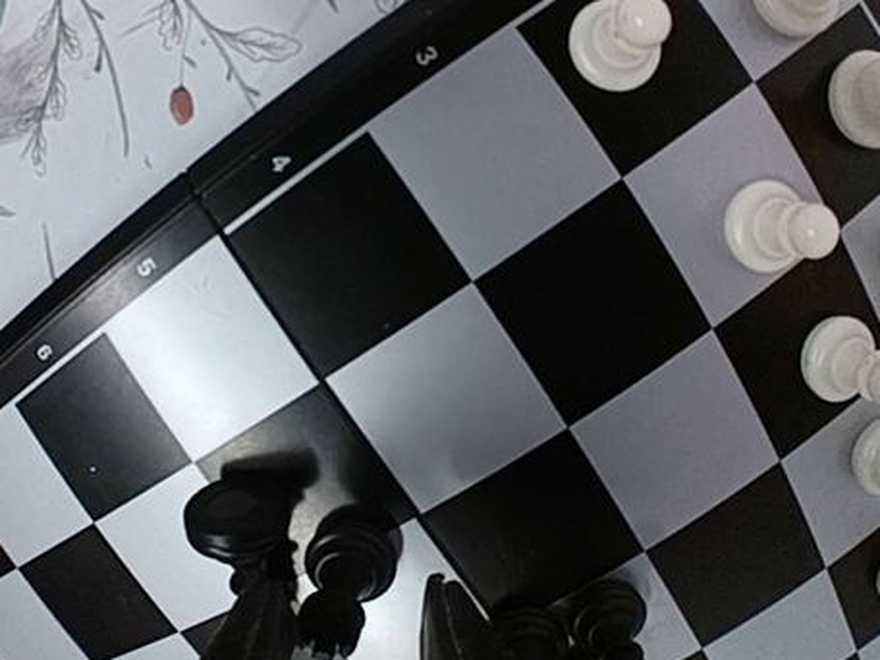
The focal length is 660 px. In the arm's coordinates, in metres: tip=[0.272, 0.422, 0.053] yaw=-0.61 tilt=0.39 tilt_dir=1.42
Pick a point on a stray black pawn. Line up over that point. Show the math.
Stray black pawn: at (350, 556)
Going straight down, the gripper lands at: (367, 562)
Offset right in the picture ≈ -0.003 m
Offset up in the picture ≈ -0.001 m
Picture right, in the arm's axes = (cos(yaw), sin(yaw)) = (cos(-0.61), sin(-0.61)) = (0.820, -0.573)
Picture up, in the arm's axes = (-sin(yaw), cos(yaw)) = (0.573, 0.820)
Move = offset right · picture right + offset up · picture up = -0.003 · (0.820, -0.573) + (-0.001) · (0.573, 0.820) = (-0.003, 0.001) m
New position = tip + move = (0.272, 0.422) + (-0.003, 0.001) = (0.269, 0.423) m
Distance to move = √((-0.003)² + 0.001²) = 0.003 m
Lined up already (within 0.02 m)? 0.003 < 0.02, so yes
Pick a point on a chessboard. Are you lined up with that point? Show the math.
Chessboard: at (448, 296)
Going straight down, the gripper lands at: (367, 562)
Offset right in the picture ≈ 0.013 m
Offset up in the picture ≈ 0.046 m
Picture right, in the arm's axes = (cos(yaw), sin(yaw)) = (cos(-0.61), sin(-0.61)) = (0.820, -0.573)
Picture up, in the arm's axes = (-sin(yaw), cos(yaw)) = (0.573, 0.820)
Move = offset right · picture right + offset up · picture up = 0.013 · (0.820, -0.573) + 0.046 · (0.573, 0.820) = (0.037, 0.030) m
New position = tip + move = (0.272, 0.422) + (0.037, 0.030) = (0.309, 0.452) m
Distance to move = √(0.037² + 0.030²) = 0.048 m
Lined up (within 0.02 m)? 0.048 ≥ 0.02, so no
